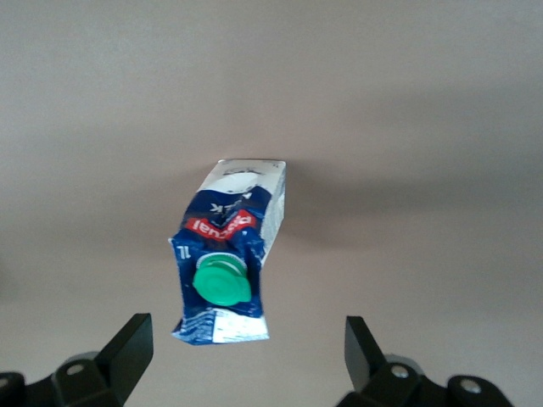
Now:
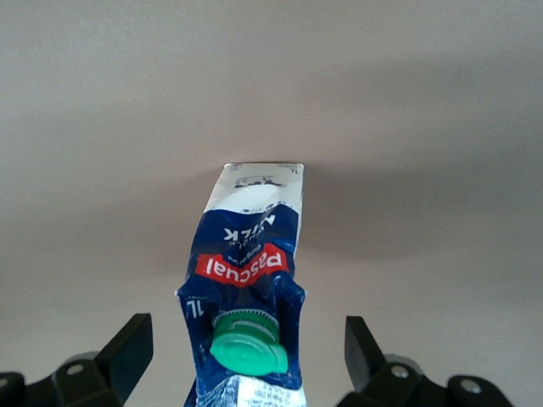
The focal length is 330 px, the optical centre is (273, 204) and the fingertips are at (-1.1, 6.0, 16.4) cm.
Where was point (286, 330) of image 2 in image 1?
[251, 271]
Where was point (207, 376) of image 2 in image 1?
[191, 306]
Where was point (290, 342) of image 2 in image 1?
[254, 280]
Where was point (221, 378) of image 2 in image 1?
[201, 309]
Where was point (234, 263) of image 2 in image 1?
[216, 226]
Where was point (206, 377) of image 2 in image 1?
[190, 307]
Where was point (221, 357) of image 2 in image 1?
[201, 289]
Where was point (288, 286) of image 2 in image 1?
[253, 237]
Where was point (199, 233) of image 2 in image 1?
[191, 205]
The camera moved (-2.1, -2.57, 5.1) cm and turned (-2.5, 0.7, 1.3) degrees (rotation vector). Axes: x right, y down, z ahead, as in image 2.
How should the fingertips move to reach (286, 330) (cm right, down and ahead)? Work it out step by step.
In image 1: (251, 271)
Lens distortion: small
Without the rotation = (251, 271) rotated by (2.5, -0.7, -1.3) degrees = (248, 257)
Disparity in y = 257 - 330 = -73 px
Pixels from centre = 257 - 204 = 53 px
Depth = (focal length × move down - pixels from centre × move ahead) / disparity = (330 × (-2.57) - 53 × 5.1) / (-73) = (-848.1 - 270.3) / (-73) = -1118.4 / (-73) = 15.3 cm
Right of the camera = (x - centre x) × depth / focal length = (286 - 273) × 15.3 / 330 = 0.6 cm
Down from the camera = (y - centre y) × depth / focal length = (330 - 204) × 15.3 / 330 = 5.8 cm
Offset = (right, down, depth) - fingertips = (0.6, 5.8, 15.3) - (-1.1, 6.0, 16.4) = (1.7, -0.2, -1.1) cm
If I closed now, would that point be between the fingertips? yes
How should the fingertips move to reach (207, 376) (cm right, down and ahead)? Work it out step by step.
In image 1: (191, 306)
Lens distortion: small
Without the rotation = (191, 306) rotated by (2.5, -0.7, -1.3) degrees = (190, 293)
Disparity in y = 293 - 376 = -83 px
Pixels from centre = 293 - 204 = 89 px
Depth = (focal length × move down - pixels from centre × move ahead) / disparity = (330 × (-2.57) - 89 × 5.1) / (-83) = (-848.1 - 453.9) / (-83) = -1302 / (-83) = 15.7 cm
Right of the camera = (x - centre x) × depth / focal length = (207 - 273) × 15.7 / 330 = -3.1 cm
Down from the camera = (y - centre y) × depth / focal length = (376 - 204) × 15.7 / 330 = 8.2 cm
Offset = (right, down, depth) - fingertips = (-3.1, 8.2, 15.7) - (-1.1, 6.0, 16.4) = (-2.0, 2.2, -0.7) cm
If I closed now, would that point be between the fingertips? no
